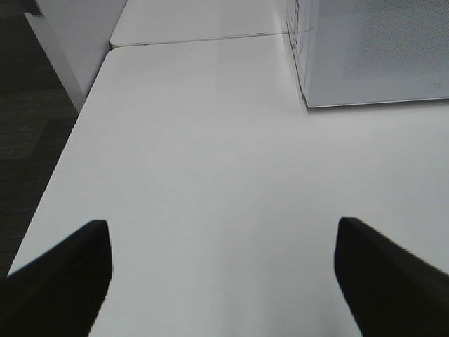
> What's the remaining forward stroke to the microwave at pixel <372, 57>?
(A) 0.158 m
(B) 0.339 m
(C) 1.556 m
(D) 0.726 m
(B) 0.339 m
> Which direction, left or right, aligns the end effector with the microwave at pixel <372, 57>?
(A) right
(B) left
(A) right
